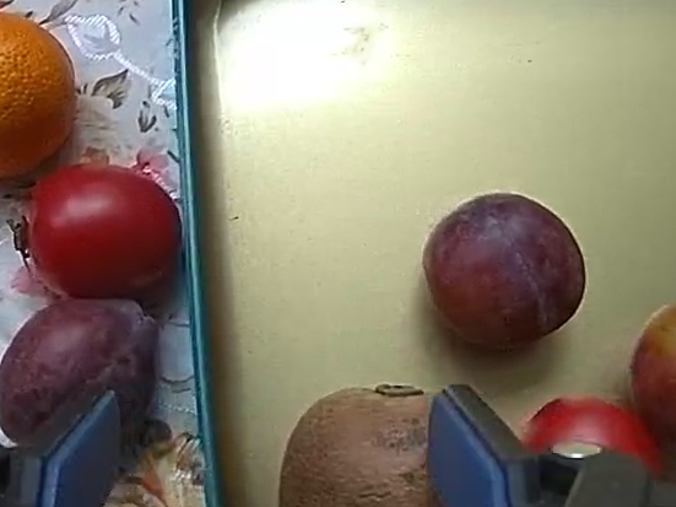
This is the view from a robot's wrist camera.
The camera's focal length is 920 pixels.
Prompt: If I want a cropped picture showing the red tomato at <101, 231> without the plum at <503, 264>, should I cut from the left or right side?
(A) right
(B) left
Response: (A)

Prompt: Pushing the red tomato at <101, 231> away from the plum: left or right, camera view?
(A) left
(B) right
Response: (A)

